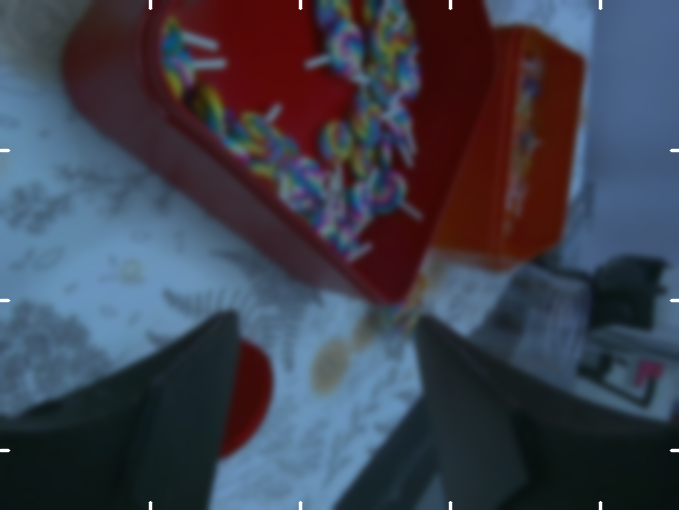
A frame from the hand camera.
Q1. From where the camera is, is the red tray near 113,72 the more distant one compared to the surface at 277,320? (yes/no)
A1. No.

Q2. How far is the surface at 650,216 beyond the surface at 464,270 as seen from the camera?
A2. ~18.2 inches.

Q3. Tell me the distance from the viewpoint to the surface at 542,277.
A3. ~11.5 inches.

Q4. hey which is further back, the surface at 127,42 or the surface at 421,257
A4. The surface at 421,257.

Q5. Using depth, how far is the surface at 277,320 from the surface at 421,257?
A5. ~3.5 inches.

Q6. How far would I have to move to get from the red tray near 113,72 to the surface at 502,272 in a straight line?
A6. ~9.6 inches.

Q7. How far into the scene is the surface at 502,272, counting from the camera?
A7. ~11.8 inches.

